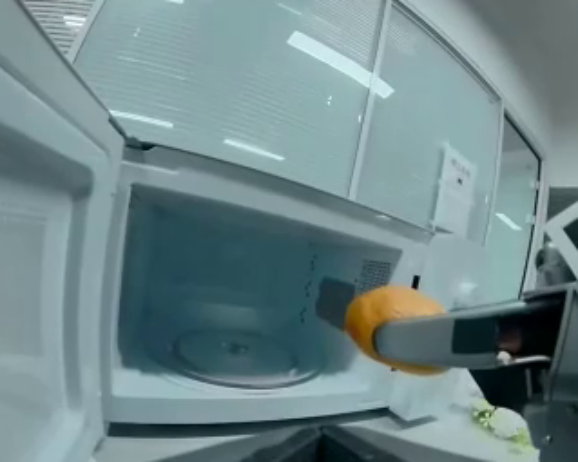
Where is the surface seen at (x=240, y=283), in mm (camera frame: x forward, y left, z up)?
(513, 94, -98)

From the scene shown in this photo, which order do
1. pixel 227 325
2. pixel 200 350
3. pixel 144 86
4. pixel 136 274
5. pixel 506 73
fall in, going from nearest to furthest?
pixel 200 350, pixel 136 274, pixel 227 325, pixel 144 86, pixel 506 73

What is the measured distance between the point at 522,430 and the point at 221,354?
43.6cm

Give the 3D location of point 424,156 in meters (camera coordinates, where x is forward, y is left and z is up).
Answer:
(1.255, -0.645, 0.383)

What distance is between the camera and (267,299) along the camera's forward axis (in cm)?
52.8

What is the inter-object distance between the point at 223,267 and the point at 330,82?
90.2 centimetres

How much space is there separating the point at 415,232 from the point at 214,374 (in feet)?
0.911

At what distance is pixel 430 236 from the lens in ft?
1.020

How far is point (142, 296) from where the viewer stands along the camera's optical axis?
40.5 centimetres

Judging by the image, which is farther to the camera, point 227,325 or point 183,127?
point 183,127

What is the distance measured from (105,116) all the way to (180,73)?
2.866ft

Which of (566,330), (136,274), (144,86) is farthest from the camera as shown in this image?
(144,86)

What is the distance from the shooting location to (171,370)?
25.8 centimetres

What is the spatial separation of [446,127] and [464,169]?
25.8 cm

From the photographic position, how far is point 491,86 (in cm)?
149.5

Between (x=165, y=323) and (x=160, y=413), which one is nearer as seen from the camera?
(x=160, y=413)

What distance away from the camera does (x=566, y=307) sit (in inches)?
3.25

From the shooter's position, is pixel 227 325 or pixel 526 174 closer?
pixel 227 325

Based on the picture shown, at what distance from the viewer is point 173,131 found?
84.5cm

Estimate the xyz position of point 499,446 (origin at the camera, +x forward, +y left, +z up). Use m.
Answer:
(0.221, -0.274, -0.267)

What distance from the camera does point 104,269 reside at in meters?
0.193

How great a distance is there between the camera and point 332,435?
0.080 metres

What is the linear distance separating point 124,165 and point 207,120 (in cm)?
76.3
